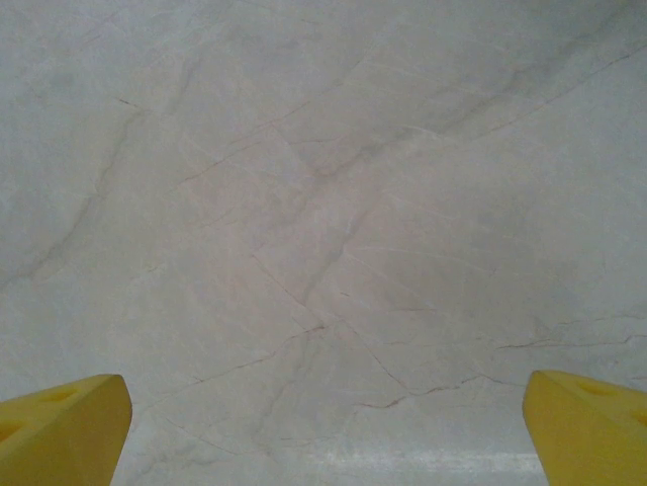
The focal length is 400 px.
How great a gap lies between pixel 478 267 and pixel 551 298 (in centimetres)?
3.2

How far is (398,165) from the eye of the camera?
195 mm

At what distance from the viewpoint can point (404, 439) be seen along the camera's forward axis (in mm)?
203

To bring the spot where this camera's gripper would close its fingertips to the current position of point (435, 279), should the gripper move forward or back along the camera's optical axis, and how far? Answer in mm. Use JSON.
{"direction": "forward", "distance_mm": 99}

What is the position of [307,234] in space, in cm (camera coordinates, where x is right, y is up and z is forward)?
(-0.6, 0.5, 21.7)

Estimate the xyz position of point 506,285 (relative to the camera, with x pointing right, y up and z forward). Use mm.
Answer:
(85, -18, 179)

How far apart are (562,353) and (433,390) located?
60 millimetres

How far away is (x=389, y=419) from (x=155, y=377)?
0.535 ft

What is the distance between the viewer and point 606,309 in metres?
0.164

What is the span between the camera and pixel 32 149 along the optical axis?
0.310 meters

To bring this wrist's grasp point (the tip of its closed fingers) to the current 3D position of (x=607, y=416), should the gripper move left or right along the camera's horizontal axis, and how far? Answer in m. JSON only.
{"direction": "right", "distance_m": 0.048}

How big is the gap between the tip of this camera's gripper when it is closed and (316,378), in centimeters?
13.4

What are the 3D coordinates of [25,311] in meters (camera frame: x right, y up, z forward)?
(-0.244, -0.056, 0.327)

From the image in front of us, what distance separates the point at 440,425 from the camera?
195 millimetres

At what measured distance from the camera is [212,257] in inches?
9.63

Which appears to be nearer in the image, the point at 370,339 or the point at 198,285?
the point at 370,339

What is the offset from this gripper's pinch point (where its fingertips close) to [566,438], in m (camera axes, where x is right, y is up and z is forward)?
(0.048, -0.004, -0.015)

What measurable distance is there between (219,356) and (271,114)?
14.9 centimetres

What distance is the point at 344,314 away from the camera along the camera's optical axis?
21.2 centimetres

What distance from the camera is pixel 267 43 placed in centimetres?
22.0

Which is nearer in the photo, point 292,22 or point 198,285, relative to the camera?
point 292,22

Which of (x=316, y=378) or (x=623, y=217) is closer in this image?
(x=623, y=217)

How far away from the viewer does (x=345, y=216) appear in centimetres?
20.8

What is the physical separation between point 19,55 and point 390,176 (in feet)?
1.030

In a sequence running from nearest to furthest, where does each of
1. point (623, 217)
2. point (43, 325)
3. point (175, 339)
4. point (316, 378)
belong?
point (623, 217) < point (316, 378) < point (175, 339) < point (43, 325)

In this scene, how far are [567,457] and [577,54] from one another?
0.158 m

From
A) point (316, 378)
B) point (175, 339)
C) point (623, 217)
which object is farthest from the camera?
point (175, 339)
